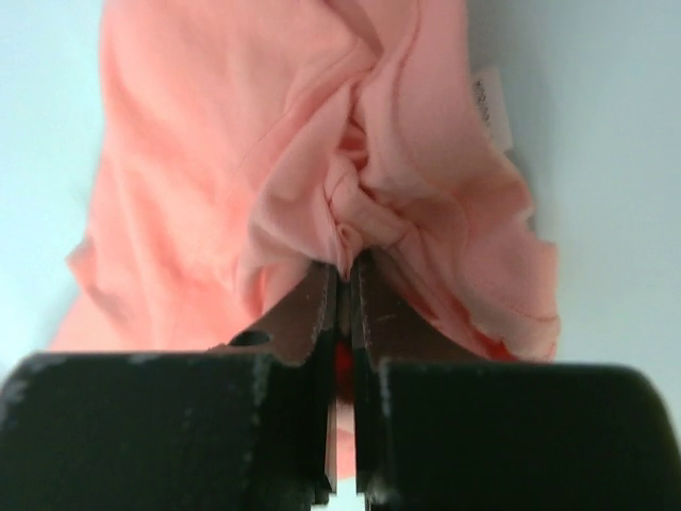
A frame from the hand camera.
I want to know how far the white label near column 488, row 108 is from the camera.
[A] 20 centimetres
[B] 12 centimetres
[C] 7 centimetres
[B] 12 centimetres
Looking at this photo, what's the depth of pixel column 86, row 73?
[A] 9 centimetres
[B] 5 centimetres
[C] 18 centimetres
[D] 3 centimetres
[C] 18 centimetres
Estimate the distance between the camera and pixel column 470, row 56.
[A] 6 centimetres
[B] 12 centimetres
[B] 12 centimetres
Pixel column 54, row 168 is less than 9 centimetres from camera, true?
[A] Yes
[B] No
[B] No
